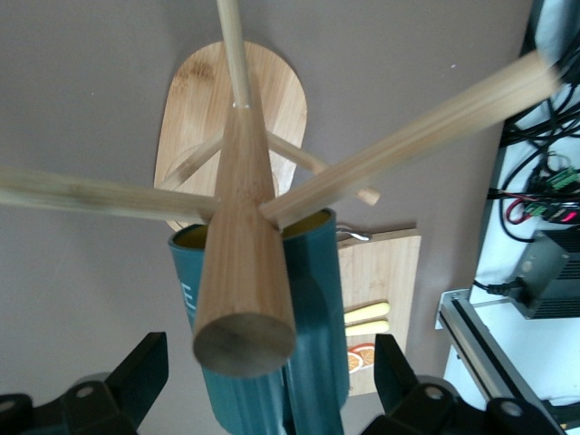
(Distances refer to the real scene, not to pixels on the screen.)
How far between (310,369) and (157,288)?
14.66 inches

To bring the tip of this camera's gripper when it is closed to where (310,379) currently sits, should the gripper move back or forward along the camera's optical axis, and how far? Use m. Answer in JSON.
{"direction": "back", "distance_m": 0.042}

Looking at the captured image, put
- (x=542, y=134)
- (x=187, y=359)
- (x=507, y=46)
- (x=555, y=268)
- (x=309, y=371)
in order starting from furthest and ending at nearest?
(x=187, y=359)
(x=555, y=268)
(x=542, y=134)
(x=507, y=46)
(x=309, y=371)

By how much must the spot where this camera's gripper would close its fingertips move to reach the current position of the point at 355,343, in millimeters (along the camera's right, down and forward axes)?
(104, 120, 357)

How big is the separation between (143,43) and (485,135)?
0.352 metres

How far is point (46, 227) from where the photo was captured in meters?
0.380

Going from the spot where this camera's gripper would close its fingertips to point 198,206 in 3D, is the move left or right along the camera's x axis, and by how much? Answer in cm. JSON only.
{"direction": "left", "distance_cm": 1.9}

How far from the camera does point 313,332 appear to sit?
0.387 feet

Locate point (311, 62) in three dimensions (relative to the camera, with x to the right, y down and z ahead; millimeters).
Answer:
(17, -146, 321)

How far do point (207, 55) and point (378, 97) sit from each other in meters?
0.165

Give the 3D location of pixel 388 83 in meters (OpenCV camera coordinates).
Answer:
(0.093, -0.134, 0.339)

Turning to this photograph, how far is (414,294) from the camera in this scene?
0.499m

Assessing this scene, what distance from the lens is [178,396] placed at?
1.887 feet

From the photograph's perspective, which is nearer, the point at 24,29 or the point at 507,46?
the point at 24,29

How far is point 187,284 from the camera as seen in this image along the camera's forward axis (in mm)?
122

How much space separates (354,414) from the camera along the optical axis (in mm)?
673

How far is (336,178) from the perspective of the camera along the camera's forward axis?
0.315ft

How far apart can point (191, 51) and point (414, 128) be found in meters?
0.281

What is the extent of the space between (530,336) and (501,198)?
340 mm

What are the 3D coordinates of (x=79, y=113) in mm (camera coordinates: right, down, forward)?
(-197, -99, 321)

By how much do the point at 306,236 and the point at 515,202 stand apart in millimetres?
430

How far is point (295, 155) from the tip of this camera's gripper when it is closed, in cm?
10.8

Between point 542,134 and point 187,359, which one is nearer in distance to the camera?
point 542,134

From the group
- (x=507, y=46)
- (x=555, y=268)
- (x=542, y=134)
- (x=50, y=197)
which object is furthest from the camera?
(x=555, y=268)

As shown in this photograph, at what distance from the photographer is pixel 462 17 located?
1.034 ft

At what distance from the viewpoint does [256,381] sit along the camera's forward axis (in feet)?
0.408

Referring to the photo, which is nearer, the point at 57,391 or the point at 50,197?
the point at 50,197
